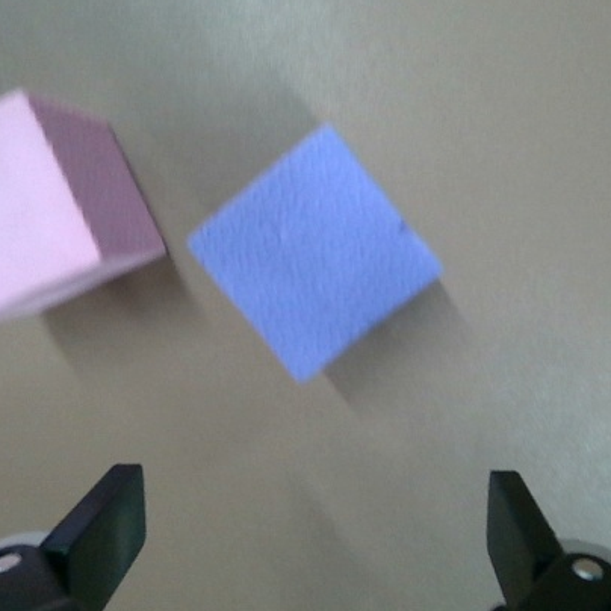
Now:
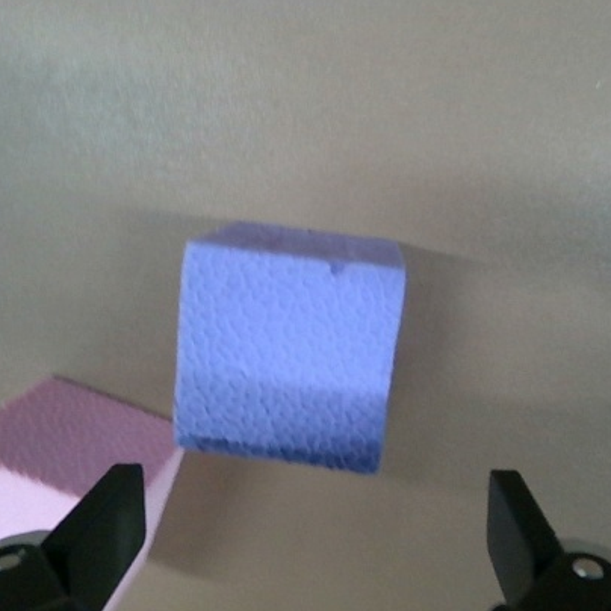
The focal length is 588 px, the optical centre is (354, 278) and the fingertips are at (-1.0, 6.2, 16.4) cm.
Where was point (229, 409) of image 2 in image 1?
[248, 254]
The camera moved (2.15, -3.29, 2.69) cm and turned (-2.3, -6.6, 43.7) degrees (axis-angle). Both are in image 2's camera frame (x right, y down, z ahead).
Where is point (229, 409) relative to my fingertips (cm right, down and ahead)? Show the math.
Match in image 1: (248, 254)
Lens distortion: small
Without the rotation = (248, 254) rotated by (2.3, 6.6, -43.7) degrees = (315, 287)
Parallax in y = 287 - 409 = -122 px
Pixels from centre = 287 - 278 = 9 px
Depth = (focal length · move down - pixels from centre · move ahead) / parallax = (588 · (-3.29) - 9 · 2.69) / (-122) = (-1934.52 - 24.21) / (-122) = -1958.73 / (-122) = 16.1 cm
Right of the camera = (x - centre x) · depth / focal length = (229 - 354) · 16.1 / 588 = -3.4 cm
Down from the camera = (y - centre y) · depth / focal length = (409 - 278) · 16.1 / 588 = 3.6 cm
Offset = (right, down, depth) - fingertips = (-3.4, 3.6, 16.1) - (-1.0, 6.2, 16.4) = (-2.4, -2.6, -0.3) cm
Is that point where the fingertips would close? no
